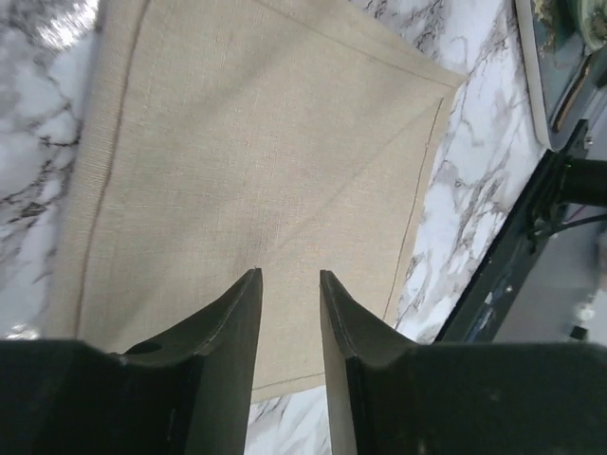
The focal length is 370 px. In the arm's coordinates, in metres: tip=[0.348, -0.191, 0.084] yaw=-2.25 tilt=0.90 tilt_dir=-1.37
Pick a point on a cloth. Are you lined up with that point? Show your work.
Cloth: pixel (262, 133)
Where the gripper would land, going straight down: (220, 247)
Offset right in the picture ≈ 0.027 m
Offset up in the picture ≈ 0.059 m
Picture right, in the arm's axes = (cos(yaw), sin(yaw)) = (cos(-2.25), sin(-2.25)) = (-0.628, -0.778)
Picture up, in the arm's axes = (-sin(yaw), cos(yaw)) = (0.778, -0.628)
Move = offset right × picture right + offset up × picture up = 0.027 × (-0.628, -0.778) + 0.059 × (0.778, -0.628) = (0.029, -0.058) m
New position = tip + move = (0.348, -0.191) + (0.029, -0.058) = (0.377, -0.249) m
Length of the move = √(0.029² + (-0.058)²) = 0.065 m
Lined up (within 0.02 m)? 0.065 ≥ 0.02, so no
